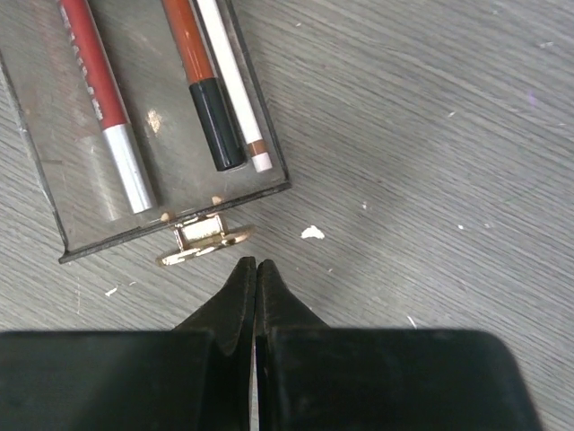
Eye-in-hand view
Determine the distance from the spot at pixel column 79, row 114 to the spot at pixel column 247, row 335. I need it in inches. -> 6.3 inches
Determine the distance from the spot at pixel column 365, row 411 to the spot at pixel column 29, row 168. I need it in inches. -> 8.3 inches
Determine the distance from the spot at pixel column 543, row 178 to the spot at pixel column 210, row 217. I need it in inches. -> 5.8 inches
